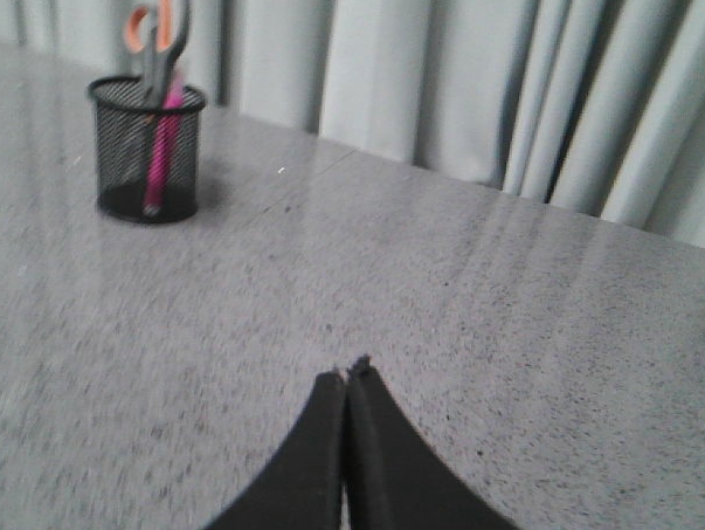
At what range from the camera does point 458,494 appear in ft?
0.234

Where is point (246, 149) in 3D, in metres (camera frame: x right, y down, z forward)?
(-0.122, -0.132, 0.652)

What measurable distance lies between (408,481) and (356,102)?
0.659 m

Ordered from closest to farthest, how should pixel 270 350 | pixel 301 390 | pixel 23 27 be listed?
pixel 301 390 → pixel 270 350 → pixel 23 27

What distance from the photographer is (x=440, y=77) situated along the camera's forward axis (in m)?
0.684

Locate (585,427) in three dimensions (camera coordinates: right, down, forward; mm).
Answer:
(135, 94, 338)

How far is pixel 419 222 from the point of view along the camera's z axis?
556mm

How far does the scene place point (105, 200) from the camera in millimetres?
461

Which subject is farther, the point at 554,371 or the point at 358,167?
the point at 358,167

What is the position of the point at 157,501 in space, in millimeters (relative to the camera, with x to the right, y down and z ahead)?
(-86, 103, 254)

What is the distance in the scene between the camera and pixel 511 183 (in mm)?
690

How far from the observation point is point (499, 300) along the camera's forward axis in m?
0.450

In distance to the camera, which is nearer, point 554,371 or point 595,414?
point 595,414

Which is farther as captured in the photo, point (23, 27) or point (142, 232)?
point (23, 27)

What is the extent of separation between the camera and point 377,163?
0.679 meters

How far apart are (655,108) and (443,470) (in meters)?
0.646

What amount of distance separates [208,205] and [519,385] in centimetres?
30.9

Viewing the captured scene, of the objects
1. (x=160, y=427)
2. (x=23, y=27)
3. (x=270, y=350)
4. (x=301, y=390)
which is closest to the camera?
(x=160, y=427)

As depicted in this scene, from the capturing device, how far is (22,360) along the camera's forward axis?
0.314 m

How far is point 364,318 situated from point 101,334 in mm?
167

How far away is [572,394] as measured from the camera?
1.188 feet

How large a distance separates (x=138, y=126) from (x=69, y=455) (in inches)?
9.76

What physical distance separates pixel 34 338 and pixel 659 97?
2.020 ft
